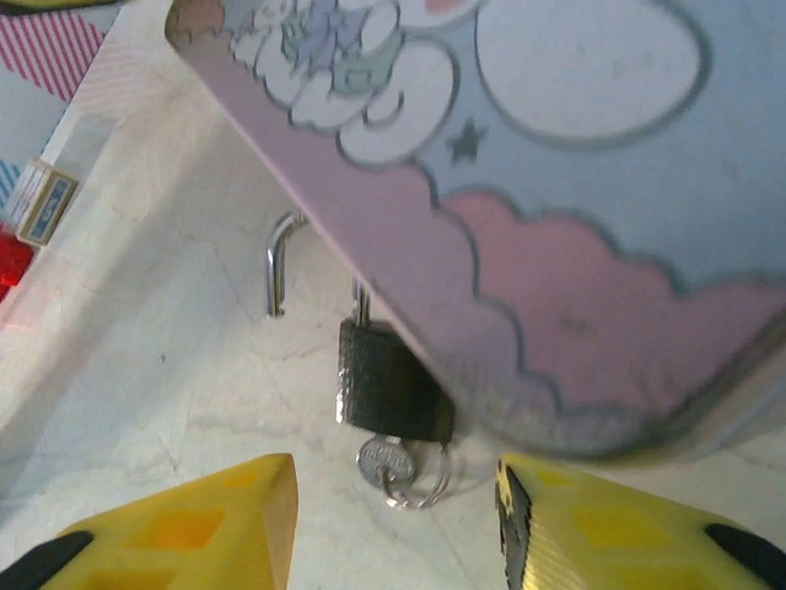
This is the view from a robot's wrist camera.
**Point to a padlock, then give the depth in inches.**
<391, 384>, 4.8 inches

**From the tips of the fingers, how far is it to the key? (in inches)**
Something like 1.8 inches.

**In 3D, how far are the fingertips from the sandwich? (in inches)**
This photo doesn't show any sandwich.

